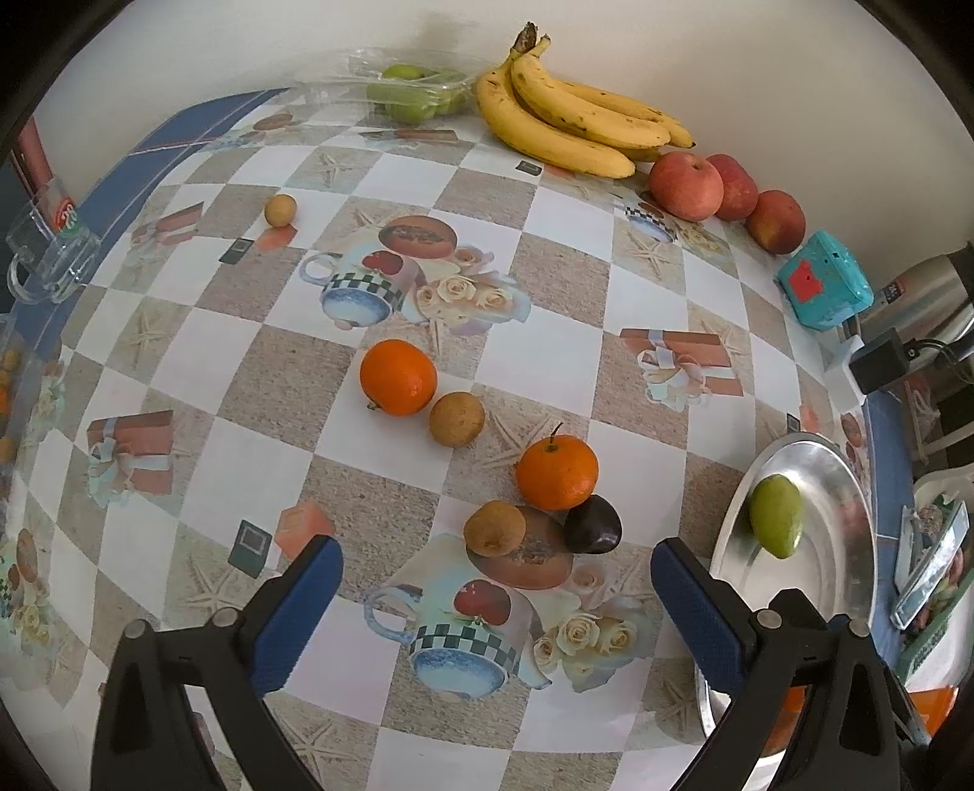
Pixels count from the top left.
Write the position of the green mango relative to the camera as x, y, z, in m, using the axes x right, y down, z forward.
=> (0.165, 0.051, 0.169)
